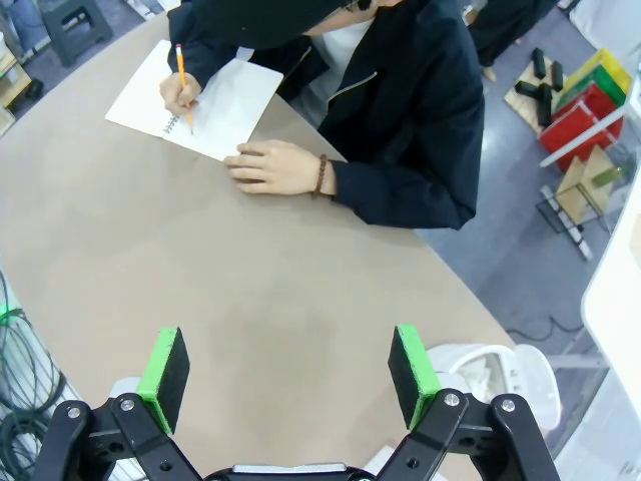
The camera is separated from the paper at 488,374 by 48.4 cm.
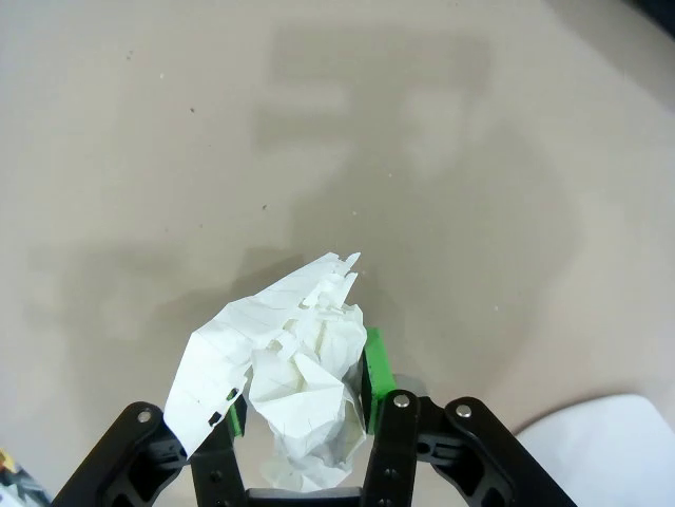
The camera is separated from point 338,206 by 13.8 cm.
